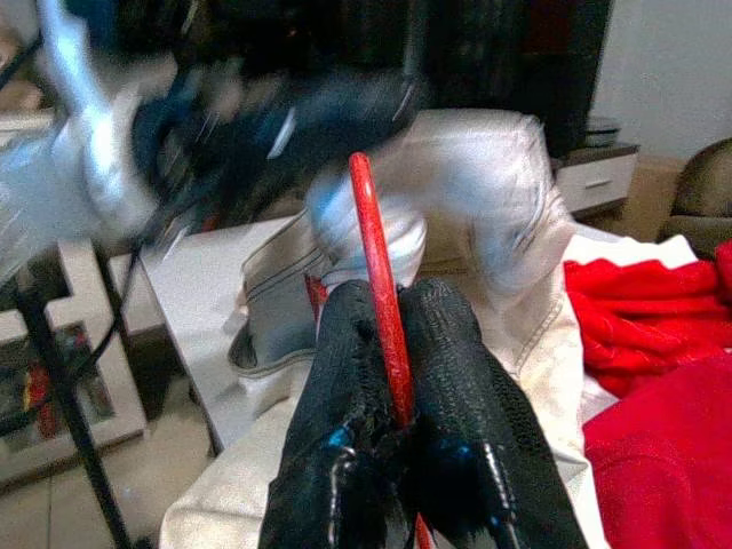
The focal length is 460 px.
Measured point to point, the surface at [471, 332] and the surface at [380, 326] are 0.015 meters apart.
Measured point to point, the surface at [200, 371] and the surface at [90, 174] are 0.257 meters apart.
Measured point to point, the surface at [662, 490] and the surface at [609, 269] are 0.340 meters apart.
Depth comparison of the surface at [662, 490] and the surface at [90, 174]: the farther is the surface at [662, 490].
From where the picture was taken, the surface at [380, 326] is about 0.068 meters away.
